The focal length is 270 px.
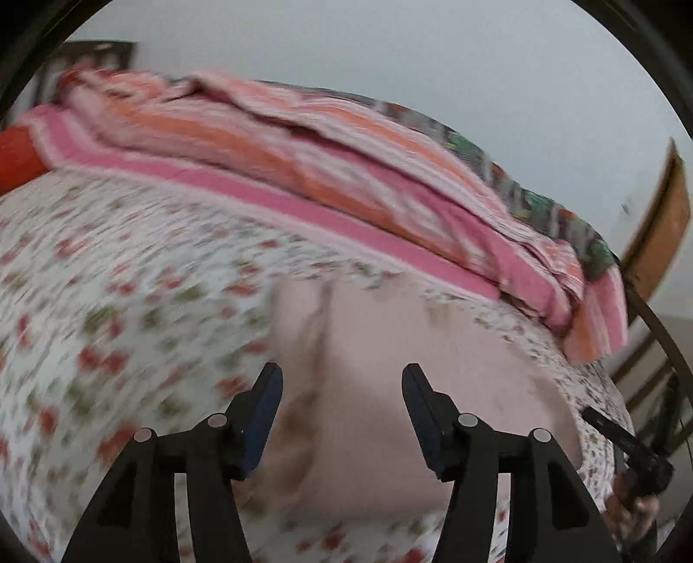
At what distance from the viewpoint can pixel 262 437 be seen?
8.3cm

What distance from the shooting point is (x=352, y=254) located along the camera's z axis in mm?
401

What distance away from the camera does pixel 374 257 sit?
0.415m

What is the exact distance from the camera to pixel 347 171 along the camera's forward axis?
0.403 metres

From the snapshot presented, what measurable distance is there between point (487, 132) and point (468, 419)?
75.9 cm

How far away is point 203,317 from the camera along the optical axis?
7.69 inches

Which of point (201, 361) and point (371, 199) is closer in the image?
point (201, 361)

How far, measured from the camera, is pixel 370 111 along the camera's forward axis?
0.412 meters

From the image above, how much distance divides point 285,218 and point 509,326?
0.469m

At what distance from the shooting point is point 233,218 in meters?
0.342

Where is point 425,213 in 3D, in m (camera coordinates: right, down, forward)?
(0.149, -0.157, 0.442)

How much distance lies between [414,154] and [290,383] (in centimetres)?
42.2

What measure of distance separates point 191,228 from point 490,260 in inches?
20.81

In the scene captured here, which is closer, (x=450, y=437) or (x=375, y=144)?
(x=450, y=437)

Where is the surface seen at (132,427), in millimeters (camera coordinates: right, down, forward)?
(-123, 73, 106)

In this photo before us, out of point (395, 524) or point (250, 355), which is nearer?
point (395, 524)

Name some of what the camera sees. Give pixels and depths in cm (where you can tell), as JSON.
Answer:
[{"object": "flowered sheet", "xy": [130, 269], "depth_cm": 19.2}, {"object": "pale pink garment", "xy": [390, 347]}]

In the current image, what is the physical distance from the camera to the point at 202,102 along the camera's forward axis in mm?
333
